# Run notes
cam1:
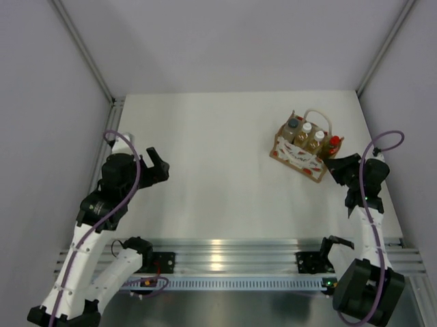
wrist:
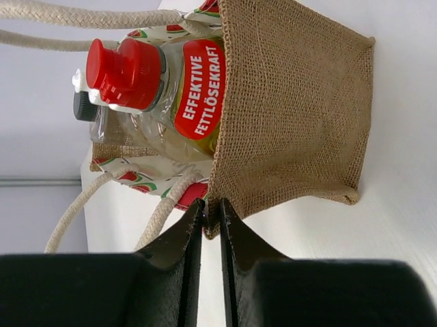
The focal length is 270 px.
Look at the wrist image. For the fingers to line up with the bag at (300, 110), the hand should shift 5.4 centimeters right.
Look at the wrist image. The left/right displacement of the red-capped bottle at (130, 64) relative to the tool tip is 3.2 centimeters left.
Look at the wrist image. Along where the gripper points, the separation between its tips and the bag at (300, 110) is 5.1 centimeters.
